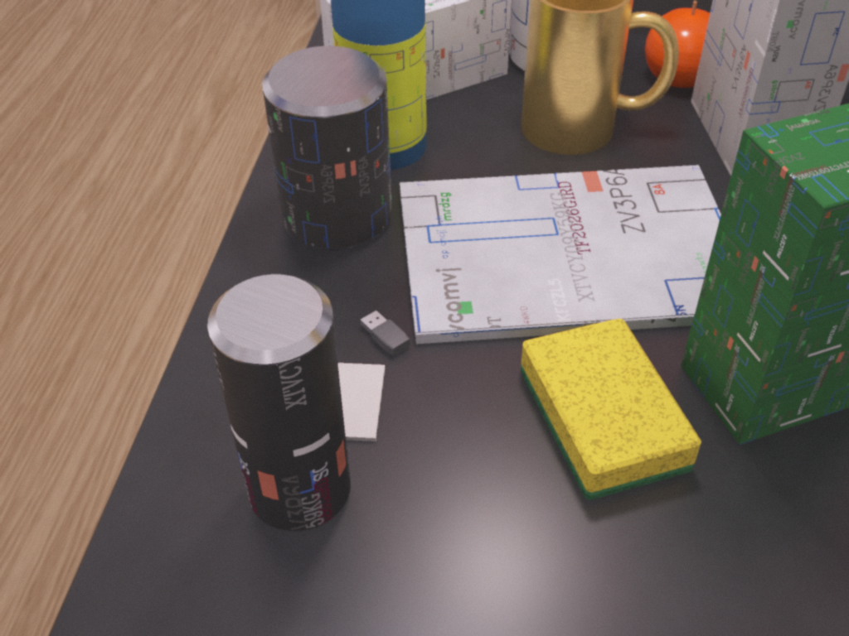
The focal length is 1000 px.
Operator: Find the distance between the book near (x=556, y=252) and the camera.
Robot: 63.3 centimeters, roughly.
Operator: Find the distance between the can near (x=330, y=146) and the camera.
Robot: 58.6 centimeters, roughly.
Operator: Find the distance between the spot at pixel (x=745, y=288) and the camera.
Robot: 49.1 centimeters, roughly.
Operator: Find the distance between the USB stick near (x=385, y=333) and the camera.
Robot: 58.6 centimeters, roughly.
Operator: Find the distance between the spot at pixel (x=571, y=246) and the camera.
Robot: 63.7 centimeters, roughly.
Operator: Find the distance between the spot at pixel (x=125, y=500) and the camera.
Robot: 51.6 centimeters, roughly.
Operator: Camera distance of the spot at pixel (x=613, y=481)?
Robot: Close to 50.7 centimeters.
